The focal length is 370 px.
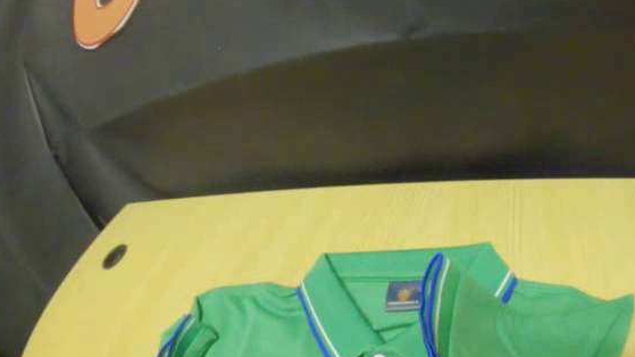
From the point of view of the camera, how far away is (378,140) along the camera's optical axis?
377 mm

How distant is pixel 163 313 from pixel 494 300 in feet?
1.056

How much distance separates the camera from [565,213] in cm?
27.3

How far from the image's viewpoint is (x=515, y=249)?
0.847 feet

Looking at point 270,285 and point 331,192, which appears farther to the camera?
point 331,192

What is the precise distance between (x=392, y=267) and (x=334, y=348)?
0.093m

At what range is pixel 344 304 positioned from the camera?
0.264 m

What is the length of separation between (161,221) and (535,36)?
548mm

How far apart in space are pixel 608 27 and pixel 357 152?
0.943ft

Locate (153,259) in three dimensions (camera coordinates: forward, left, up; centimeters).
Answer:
(44.0, 22.6, -10.6)

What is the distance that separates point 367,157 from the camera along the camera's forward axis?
398mm

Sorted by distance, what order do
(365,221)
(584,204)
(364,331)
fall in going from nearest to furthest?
(364,331)
(584,204)
(365,221)

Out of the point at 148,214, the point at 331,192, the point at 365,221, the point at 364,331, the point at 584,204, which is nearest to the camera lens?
the point at 364,331

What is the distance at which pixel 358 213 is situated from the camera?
1.242 ft

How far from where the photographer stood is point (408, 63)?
0.306 m

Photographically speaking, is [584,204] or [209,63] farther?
[209,63]

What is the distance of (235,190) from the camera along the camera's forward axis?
527 millimetres

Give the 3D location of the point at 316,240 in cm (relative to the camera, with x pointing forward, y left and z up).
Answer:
(36.1, 0.2, -6.9)

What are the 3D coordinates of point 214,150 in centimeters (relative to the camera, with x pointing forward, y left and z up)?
(48.6, 14.4, 4.6)

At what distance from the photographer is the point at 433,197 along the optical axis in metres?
0.362

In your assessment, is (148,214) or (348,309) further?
(148,214)

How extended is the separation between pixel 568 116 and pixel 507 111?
5.9cm

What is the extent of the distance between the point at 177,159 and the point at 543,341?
53.1 centimetres
